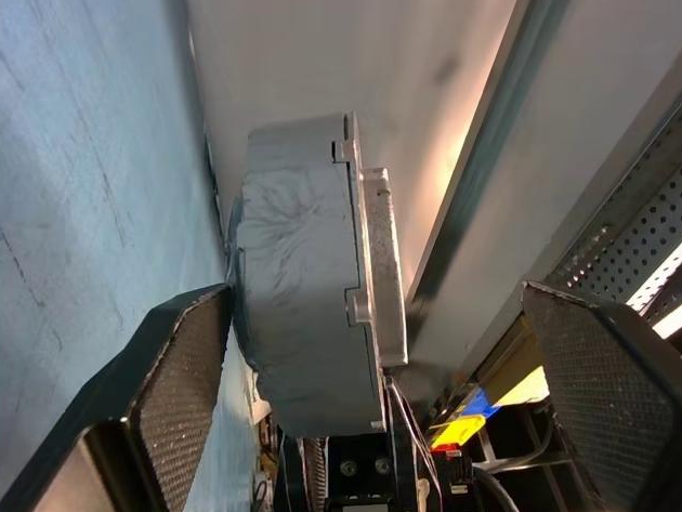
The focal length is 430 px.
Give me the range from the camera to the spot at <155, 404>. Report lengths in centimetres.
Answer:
6.4 centimetres
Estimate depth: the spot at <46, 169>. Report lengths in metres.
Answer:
0.170 metres
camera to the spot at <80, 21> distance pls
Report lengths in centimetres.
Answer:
21.4 centimetres
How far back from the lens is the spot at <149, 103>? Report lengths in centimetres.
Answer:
34.1 centimetres
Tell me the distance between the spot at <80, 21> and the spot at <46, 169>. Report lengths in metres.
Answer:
0.097 metres
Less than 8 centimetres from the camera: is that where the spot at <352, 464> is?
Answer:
no
